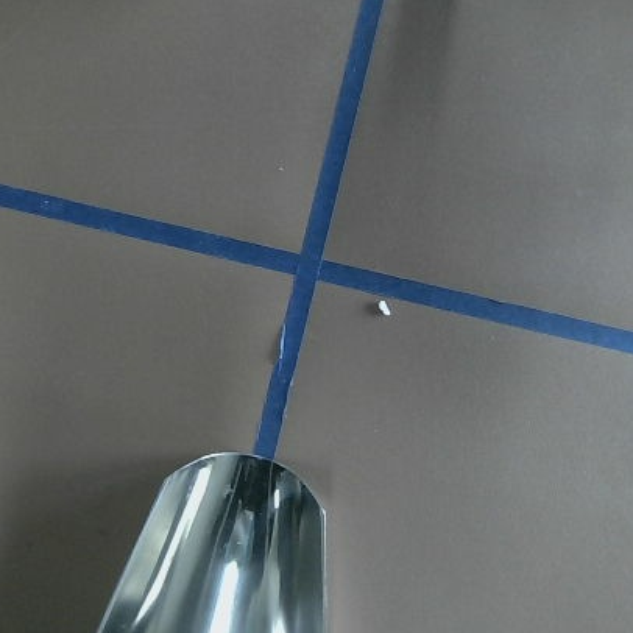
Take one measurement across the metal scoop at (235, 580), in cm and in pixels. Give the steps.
True size ≈ 8.6 cm
Endpoints: (120, 580), (323, 580)
Apparent size = 323 - 120 = 203 px
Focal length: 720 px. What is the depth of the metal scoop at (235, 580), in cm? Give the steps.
Distance from the camera = focal length * true size / apparent size = 720 * 8.6 / 203 = 30.5 cm
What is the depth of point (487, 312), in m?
0.332
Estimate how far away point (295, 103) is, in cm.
33.4
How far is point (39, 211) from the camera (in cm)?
32.9
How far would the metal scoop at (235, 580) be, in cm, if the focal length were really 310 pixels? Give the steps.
Distance from the camera = focal length * true size / apparent size = 310 * 8.6 / 203 = 13.1 cm
